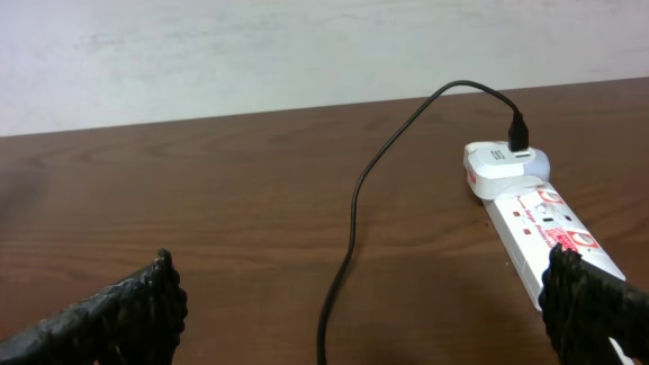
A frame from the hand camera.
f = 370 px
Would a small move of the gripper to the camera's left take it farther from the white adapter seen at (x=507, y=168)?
yes
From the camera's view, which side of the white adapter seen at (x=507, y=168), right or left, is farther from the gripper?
right
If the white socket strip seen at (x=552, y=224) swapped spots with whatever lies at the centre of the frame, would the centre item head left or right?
right
